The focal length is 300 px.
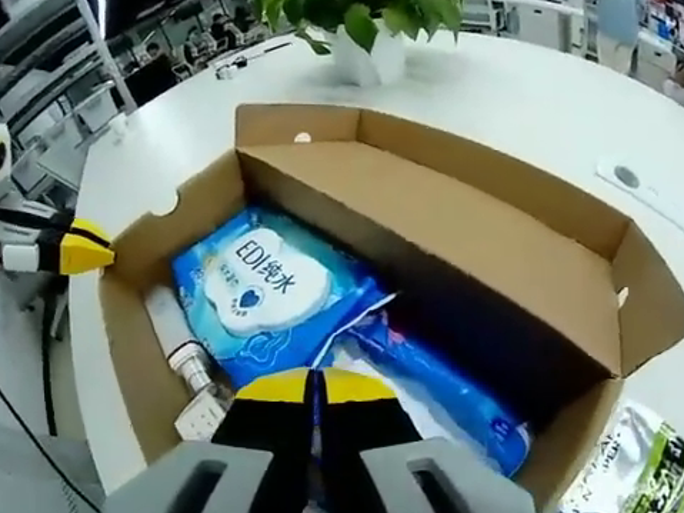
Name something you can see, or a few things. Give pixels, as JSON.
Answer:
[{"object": "printed packet", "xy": [637, 463]}]

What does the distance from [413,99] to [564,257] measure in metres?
0.364

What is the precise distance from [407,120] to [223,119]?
444 millimetres

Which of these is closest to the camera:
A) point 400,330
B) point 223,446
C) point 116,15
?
point 223,446

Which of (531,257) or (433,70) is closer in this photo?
(531,257)

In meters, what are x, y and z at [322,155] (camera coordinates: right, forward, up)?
(-0.016, 0.247, 0.087)

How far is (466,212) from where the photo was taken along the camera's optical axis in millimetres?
184

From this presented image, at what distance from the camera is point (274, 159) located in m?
0.211

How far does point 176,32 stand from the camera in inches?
154.35

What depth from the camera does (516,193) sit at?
21.8 centimetres

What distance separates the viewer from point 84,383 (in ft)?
0.684

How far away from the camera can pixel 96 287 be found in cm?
30.0

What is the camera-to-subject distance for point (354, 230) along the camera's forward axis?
0.538ft

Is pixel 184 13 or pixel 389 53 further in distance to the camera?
pixel 184 13

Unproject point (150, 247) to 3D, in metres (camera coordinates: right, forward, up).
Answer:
(-0.159, 0.215, 0.005)

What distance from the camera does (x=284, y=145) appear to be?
26.1cm

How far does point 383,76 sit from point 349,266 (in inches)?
17.73

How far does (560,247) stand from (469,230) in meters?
0.083
